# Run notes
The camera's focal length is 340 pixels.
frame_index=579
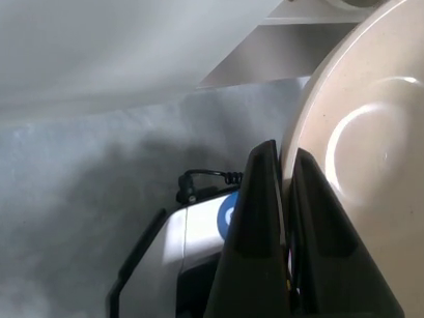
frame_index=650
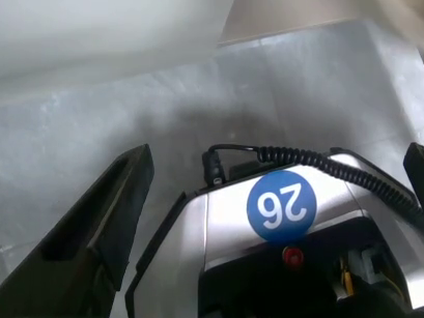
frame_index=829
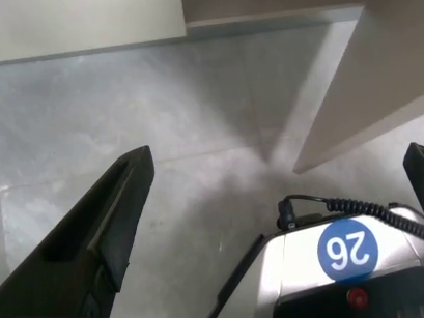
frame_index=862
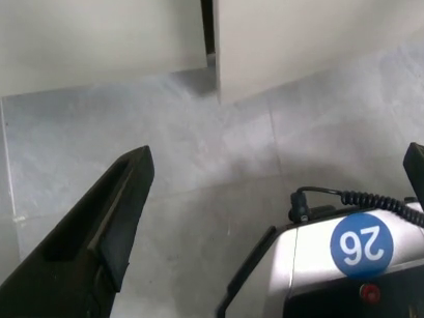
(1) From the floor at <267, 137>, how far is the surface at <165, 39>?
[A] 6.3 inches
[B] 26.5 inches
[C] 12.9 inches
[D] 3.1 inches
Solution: C
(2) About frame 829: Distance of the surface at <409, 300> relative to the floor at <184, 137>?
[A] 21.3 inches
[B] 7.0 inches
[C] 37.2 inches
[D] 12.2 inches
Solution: A
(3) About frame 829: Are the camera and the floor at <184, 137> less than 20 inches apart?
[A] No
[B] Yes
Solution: A
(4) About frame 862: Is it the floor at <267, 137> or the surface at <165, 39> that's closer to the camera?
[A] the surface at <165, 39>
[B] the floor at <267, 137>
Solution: A
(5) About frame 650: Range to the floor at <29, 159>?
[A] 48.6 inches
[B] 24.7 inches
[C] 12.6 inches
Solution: B
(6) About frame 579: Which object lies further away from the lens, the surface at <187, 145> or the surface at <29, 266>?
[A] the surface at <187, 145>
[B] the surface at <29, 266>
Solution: A
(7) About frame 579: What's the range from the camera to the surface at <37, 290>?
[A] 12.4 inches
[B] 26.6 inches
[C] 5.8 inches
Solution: B
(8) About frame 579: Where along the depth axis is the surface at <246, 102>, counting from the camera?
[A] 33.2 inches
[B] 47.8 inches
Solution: A
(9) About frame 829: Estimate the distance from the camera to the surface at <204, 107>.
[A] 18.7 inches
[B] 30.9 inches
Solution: B
